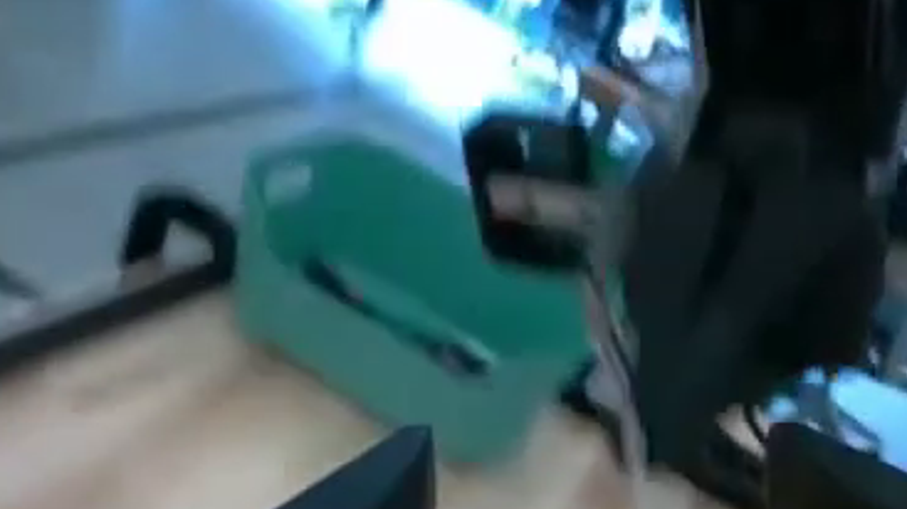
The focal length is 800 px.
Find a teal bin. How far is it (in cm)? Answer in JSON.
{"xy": [381, 216], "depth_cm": 68.7}
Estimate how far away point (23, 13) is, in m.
2.850
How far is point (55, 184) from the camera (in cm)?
210.4
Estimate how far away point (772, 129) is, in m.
0.212
